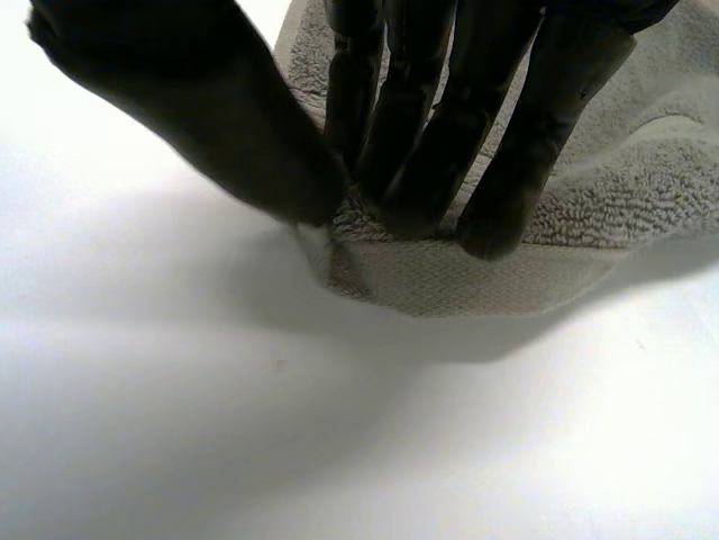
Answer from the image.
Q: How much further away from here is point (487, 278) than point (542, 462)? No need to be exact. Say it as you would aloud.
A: One inch
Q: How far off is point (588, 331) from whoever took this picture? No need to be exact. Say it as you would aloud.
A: Six inches
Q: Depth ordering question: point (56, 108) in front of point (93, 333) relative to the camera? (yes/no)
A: No
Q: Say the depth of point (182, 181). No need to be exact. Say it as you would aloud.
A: Five inches
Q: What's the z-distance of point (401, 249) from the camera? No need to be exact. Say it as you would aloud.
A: Five inches
